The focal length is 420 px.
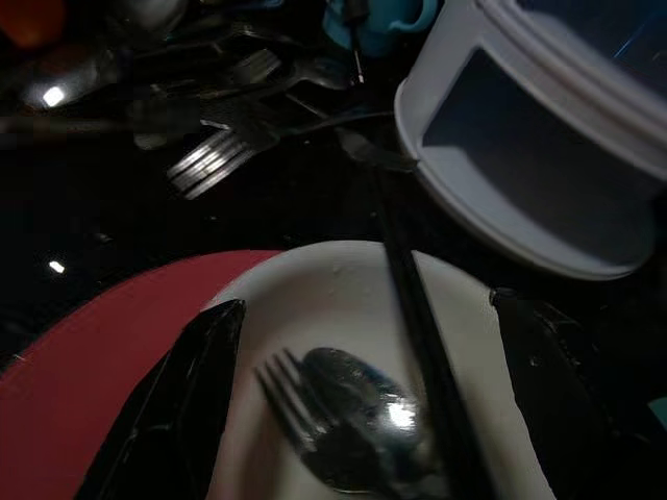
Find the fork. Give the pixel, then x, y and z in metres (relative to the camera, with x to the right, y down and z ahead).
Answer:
[297, 400], at (-0.014, 0.058, 0.158)

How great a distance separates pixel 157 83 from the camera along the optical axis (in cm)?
26.1

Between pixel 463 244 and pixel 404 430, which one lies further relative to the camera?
pixel 463 244

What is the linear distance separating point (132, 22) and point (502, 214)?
10.32 inches

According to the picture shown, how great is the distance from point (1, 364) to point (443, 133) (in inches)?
10.29

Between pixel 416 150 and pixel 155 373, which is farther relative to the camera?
pixel 416 150

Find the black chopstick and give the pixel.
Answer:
(417, 314)

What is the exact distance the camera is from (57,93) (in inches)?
9.14

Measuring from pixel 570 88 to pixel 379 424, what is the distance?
172mm

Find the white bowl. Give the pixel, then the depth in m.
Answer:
(344, 314), 0.169 m

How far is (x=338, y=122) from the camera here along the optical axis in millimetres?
298

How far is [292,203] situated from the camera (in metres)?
0.244

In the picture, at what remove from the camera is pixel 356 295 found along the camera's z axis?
0.551ft

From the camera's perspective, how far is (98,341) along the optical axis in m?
0.150

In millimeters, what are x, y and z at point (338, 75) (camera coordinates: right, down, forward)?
(3, -128, 320)

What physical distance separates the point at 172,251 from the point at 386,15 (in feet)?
0.770

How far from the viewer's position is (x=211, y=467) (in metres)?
0.080

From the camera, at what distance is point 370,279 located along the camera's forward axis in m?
0.167

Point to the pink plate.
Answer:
(95, 365)

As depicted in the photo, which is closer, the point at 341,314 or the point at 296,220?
the point at 341,314

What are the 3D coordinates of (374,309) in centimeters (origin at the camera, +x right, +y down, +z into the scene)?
(1.6, 2.6, 16.9)
